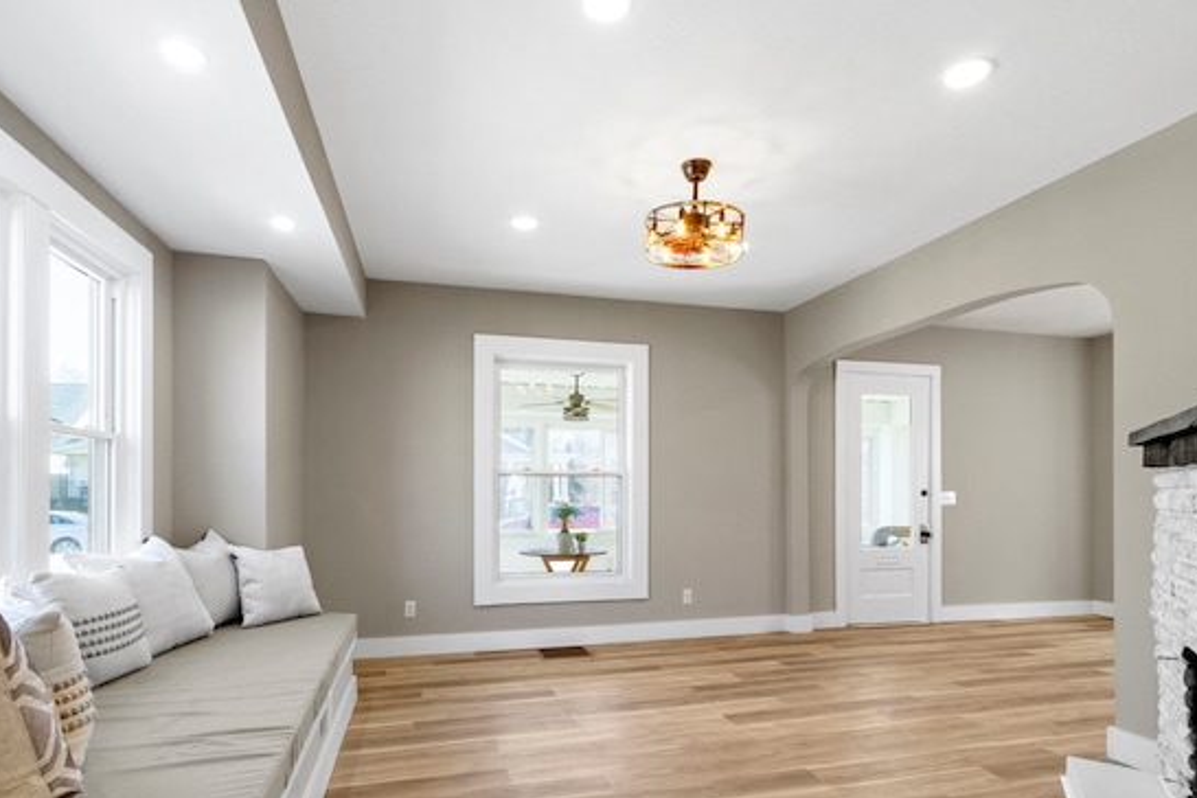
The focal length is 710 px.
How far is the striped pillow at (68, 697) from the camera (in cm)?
169.8
